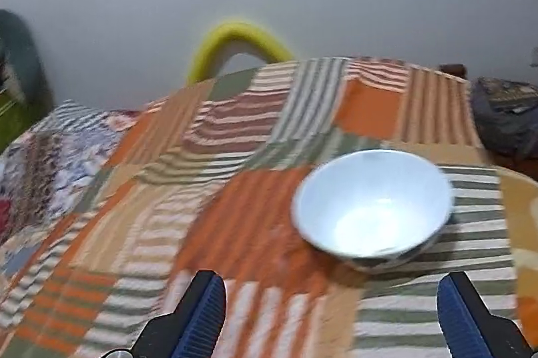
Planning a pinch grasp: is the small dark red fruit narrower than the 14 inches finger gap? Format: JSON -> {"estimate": null}
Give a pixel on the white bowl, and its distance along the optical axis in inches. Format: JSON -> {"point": [374, 207], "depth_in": 16.6}
